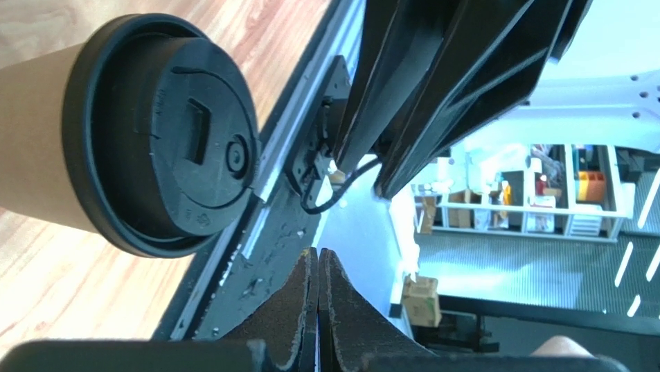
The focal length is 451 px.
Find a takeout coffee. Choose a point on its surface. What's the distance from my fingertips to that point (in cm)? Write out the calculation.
Where the fingertips would meet: pixel (318, 261), depth: about 14.9 cm
Takeout coffee: pixel (99, 143), depth: about 13.8 cm
Ahead = object depth - fingertip depth = 13.8 - 14.9 = -1.1 cm
Right of the fingertips: about -6.7 cm
Down from the fingertips: about -3.8 cm
Total distance = sqrt(ahead^2 + right^2 + down^2) = sqrt((-1.1)^2 + (-6.7)^2 + (-3.8)^2) = 7.8 cm
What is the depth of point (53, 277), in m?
0.221
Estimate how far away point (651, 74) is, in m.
0.372
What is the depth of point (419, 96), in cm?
15.3
